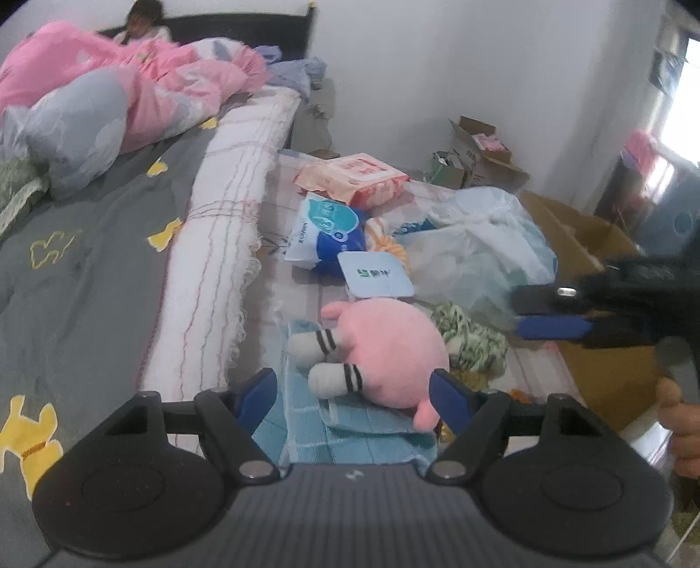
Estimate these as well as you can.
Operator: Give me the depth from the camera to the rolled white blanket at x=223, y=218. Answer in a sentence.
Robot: The depth of the rolled white blanket at x=223, y=218 is 30.6 centimetres.
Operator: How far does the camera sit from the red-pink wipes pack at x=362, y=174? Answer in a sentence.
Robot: The red-pink wipes pack at x=362, y=174 appears at a camera distance of 49.2 centimetres.
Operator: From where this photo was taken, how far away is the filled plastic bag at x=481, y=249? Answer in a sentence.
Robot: The filled plastic bag at x=481, y=249 sits 34.0 centimetres from the camera.
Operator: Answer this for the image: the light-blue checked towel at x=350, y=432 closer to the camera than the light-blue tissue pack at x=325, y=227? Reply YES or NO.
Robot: YES
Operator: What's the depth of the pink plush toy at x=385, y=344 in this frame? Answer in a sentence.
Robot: The distance between the lens and the pink plush toy at x=385, y=344 is 23.8 centimetres.
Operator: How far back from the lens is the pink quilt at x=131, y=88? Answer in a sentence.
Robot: In this image, the depth of the pink quilt at x=131, y=88 is roughly 36.9 centimetres.
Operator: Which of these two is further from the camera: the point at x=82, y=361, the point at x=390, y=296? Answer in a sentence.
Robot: Of the point at x=82, y=361 and the point at x=390, y=296, the one farther from the camera is the point at x=390, y=296.
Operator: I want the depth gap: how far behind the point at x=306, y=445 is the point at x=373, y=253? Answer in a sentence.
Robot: The point at x=373, y=253 is farther from the camera than the point at x=306, y=445 by 11.0 centimetres.
